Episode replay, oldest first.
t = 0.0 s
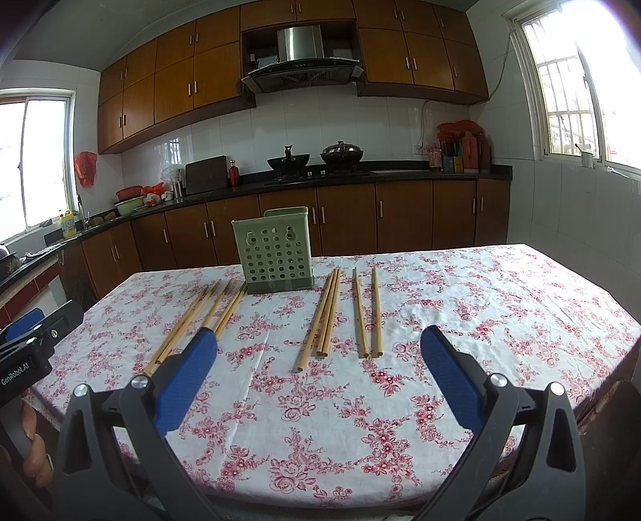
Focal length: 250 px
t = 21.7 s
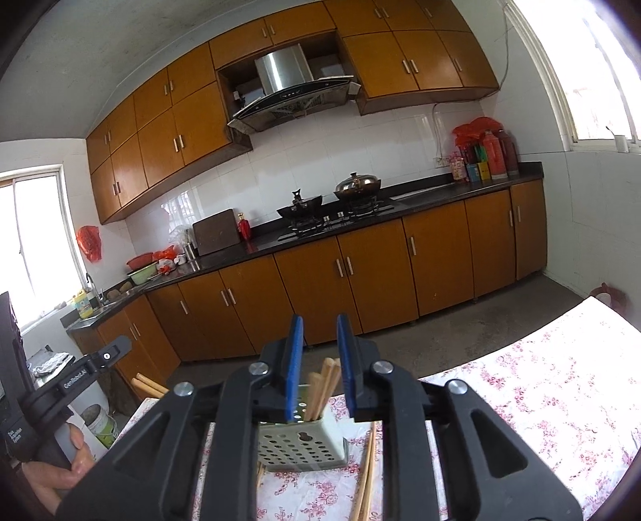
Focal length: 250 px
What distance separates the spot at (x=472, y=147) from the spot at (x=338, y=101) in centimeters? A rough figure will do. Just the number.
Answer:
109
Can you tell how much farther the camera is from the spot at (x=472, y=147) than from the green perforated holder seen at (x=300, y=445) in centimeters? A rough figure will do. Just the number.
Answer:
125
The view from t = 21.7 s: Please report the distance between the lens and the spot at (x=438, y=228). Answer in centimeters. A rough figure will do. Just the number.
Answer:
129
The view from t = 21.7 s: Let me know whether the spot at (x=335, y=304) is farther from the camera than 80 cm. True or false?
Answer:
True.
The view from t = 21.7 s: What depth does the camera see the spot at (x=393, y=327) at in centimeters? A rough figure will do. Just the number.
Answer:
156
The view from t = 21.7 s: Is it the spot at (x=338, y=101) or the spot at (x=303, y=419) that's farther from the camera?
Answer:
spot at (x=338, y=101)
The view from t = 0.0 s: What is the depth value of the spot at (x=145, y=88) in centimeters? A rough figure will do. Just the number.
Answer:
131
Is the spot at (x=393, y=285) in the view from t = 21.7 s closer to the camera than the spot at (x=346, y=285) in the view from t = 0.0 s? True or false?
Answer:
False.
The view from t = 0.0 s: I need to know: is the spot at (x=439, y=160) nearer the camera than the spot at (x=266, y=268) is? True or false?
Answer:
False.
